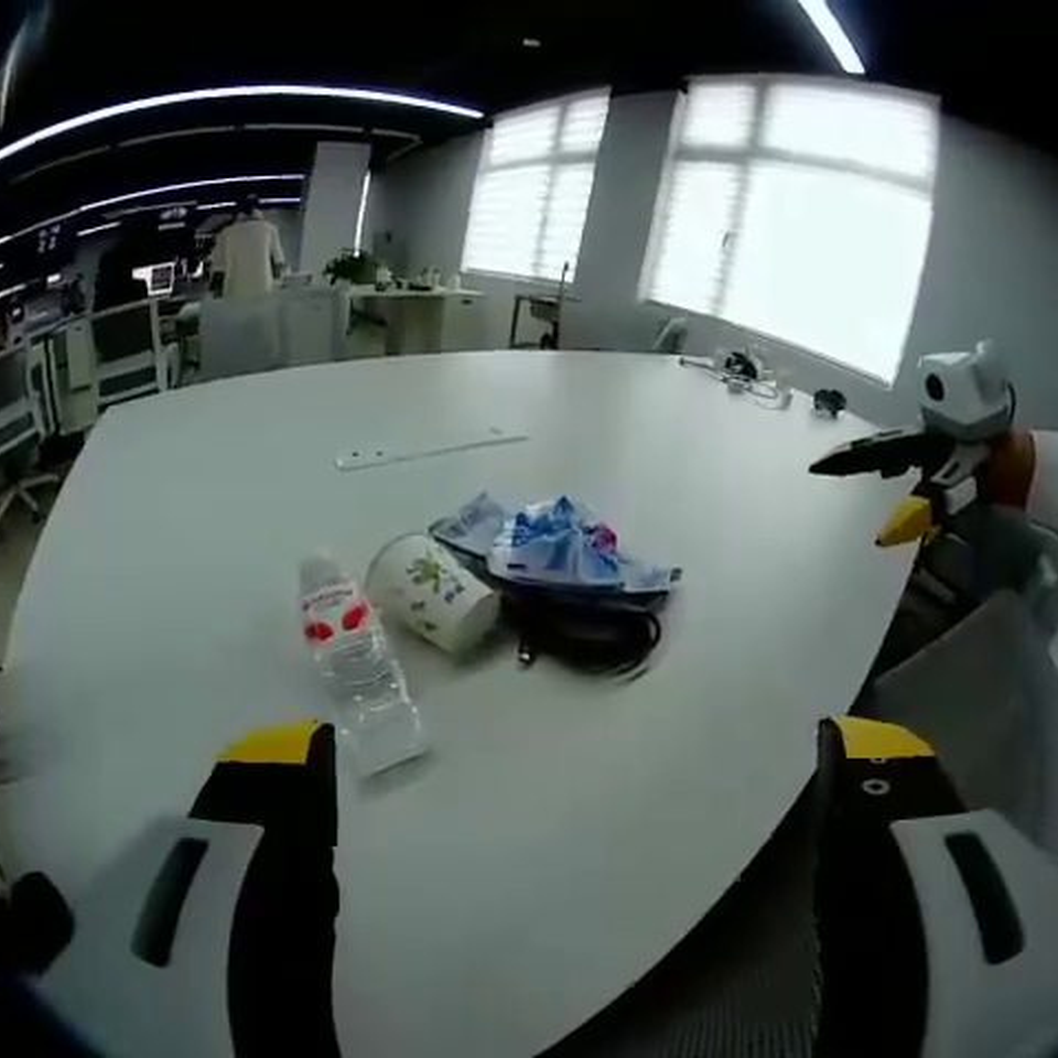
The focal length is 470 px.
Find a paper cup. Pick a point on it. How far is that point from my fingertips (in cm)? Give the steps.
Where the fingertips would meet: pixel (568, 703), depth ≈ 12.4 cm
Paper cup: pixel (424, 589), depth ≈ 30.2 cm
Forward = object depth - fingertip depth = 30.2 - 12.4 = 17.8 cm
Right of the fingertips ≈ -10.1 cm
Down from the fingertips ≈ -0.6 cm
Straight-line distance = √(forward² + right² + down²) = √(17.8² + (-10.1)² + (-0.6)²) = 20.5 cm
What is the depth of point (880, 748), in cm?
7.9
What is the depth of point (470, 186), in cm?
385.9
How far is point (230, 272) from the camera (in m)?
1.775
